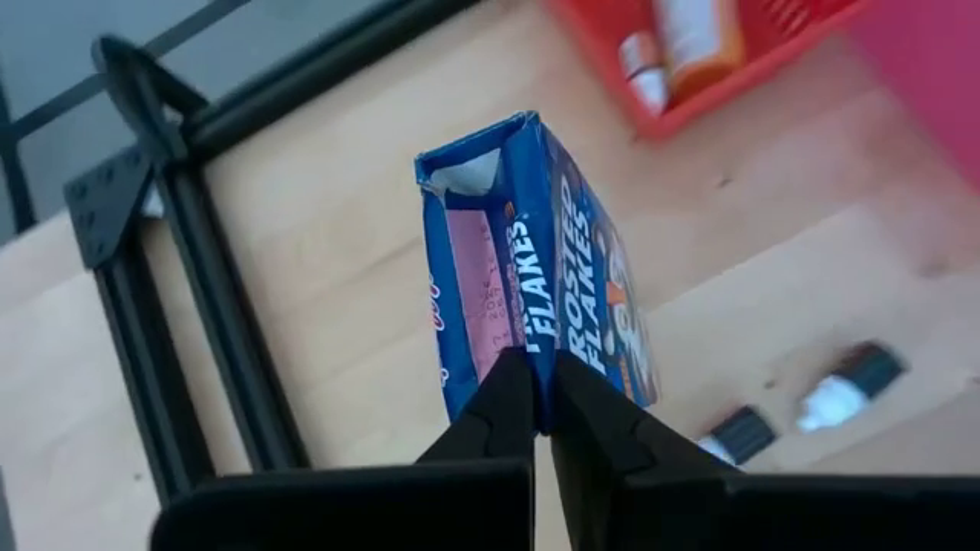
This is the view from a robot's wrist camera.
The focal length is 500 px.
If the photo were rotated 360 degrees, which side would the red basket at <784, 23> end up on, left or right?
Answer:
right
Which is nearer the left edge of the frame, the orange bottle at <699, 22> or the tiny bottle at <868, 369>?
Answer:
the orange bottle
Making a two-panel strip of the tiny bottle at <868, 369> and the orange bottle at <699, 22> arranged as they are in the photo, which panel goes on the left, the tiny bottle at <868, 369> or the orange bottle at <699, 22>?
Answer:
the orange bottle
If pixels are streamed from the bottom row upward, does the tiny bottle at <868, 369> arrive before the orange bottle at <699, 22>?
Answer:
yes
